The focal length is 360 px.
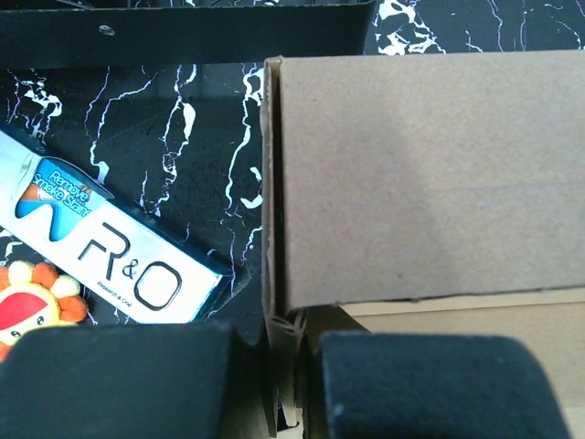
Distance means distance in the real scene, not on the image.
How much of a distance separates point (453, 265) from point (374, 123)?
33 millimetres

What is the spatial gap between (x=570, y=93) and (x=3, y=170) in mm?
269

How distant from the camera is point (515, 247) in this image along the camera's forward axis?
0.066 m

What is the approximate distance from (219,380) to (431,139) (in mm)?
63

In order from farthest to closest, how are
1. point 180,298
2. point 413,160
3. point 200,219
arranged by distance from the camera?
point 200,219, point 180,298, point 413,160

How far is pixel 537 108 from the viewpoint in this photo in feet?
0.254

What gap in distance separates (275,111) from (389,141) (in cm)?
2.6

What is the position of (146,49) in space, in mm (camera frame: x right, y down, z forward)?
(-90, -106, 217)

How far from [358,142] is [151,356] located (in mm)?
55

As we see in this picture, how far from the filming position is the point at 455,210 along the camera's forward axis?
68mm

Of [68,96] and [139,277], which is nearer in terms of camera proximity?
[139,277]

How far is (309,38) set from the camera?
20.9 centimetres

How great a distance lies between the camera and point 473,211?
0.224ft

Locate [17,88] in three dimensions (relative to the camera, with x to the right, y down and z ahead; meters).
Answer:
(-0.203, -0.099, 0.260)

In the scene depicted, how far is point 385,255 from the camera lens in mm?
64

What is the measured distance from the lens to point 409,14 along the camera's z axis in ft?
0.875

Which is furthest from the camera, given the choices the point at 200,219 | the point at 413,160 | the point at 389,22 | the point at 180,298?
the point at 389,22

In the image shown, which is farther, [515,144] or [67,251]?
[67,251]

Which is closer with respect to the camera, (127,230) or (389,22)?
(127,230)

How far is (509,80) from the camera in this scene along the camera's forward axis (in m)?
0.080

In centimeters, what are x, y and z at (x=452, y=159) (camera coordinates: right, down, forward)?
(3.2, -1.3, 7.2)

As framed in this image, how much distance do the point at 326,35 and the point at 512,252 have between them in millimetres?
182

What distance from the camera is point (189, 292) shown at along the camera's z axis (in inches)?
7.85
